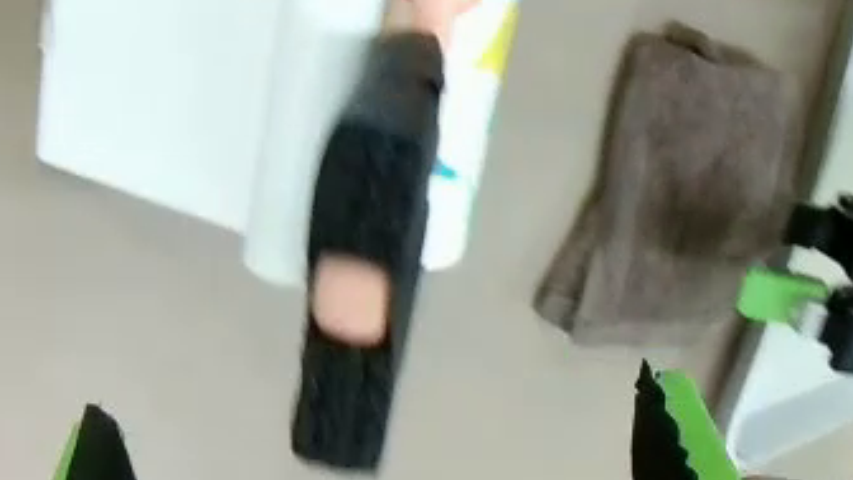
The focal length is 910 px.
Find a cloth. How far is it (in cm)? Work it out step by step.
Location: (691, 196)
Endpoints: (631, 343), (737, 50)
Size in the image = √((737 - 631)² + (343 - 50)²) = 312 px
Real size ≈ 15.9 cm
Depth = focal length × real size / size in the image = 910 × 15.9 / 312 = 46.4 cm
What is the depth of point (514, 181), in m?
0.40
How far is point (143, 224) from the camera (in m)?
0.32
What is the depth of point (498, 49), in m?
0.29
